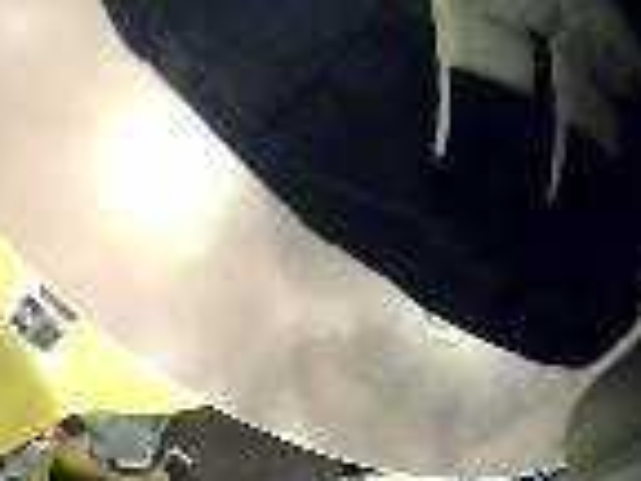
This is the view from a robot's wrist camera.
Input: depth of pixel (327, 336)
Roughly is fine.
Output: Roughly 19 centimeters.
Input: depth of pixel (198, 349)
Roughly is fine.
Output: Roughly 19 centimeters.
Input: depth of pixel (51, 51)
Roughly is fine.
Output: Roughly 14 centimeters.
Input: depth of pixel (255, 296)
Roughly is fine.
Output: Roughly 18 centimeters.
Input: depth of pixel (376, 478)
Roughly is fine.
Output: Roughly 28 centimeters.
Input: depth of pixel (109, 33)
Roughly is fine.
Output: Roughly 14 centimeters.
